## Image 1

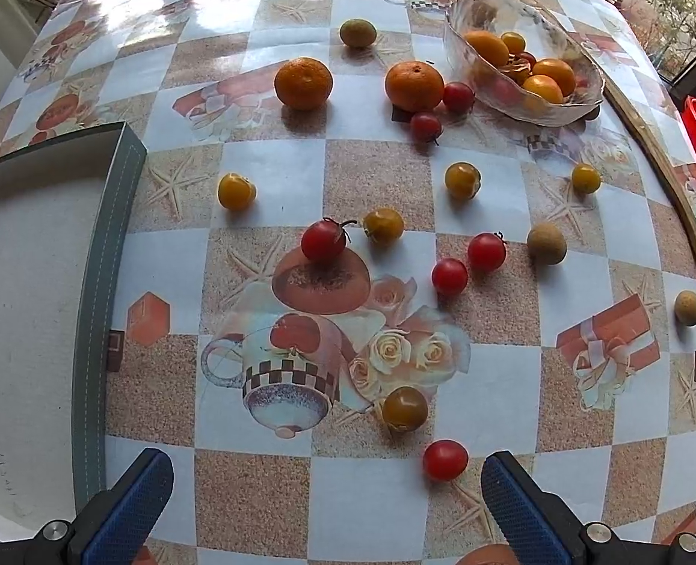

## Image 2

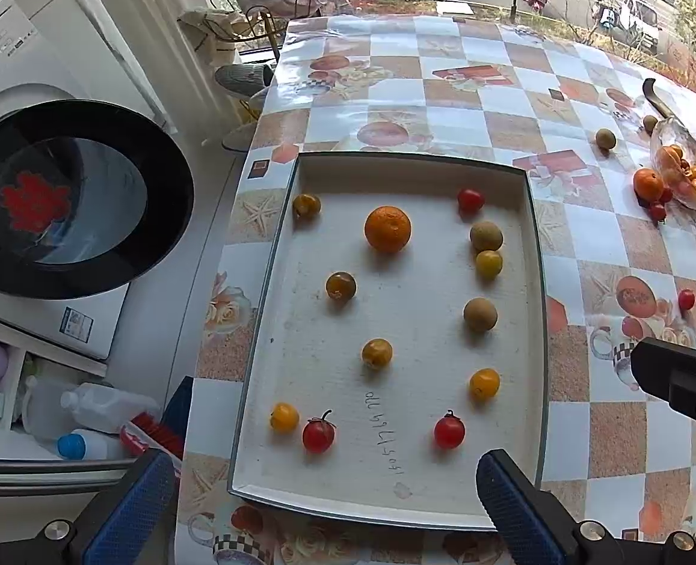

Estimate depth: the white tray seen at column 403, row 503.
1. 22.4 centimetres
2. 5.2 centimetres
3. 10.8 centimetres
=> 1
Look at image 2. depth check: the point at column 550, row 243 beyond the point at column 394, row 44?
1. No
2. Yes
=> 1
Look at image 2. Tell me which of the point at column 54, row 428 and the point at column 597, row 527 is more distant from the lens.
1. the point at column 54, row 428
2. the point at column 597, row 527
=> 1
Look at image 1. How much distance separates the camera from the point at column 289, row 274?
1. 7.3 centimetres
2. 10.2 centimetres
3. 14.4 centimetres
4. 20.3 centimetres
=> 4
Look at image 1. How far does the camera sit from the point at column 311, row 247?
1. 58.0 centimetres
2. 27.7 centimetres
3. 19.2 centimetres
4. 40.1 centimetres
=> 3
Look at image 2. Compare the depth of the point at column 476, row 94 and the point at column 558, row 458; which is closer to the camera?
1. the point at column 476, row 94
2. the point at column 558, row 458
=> 2
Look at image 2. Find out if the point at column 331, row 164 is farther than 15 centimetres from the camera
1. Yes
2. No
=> 1
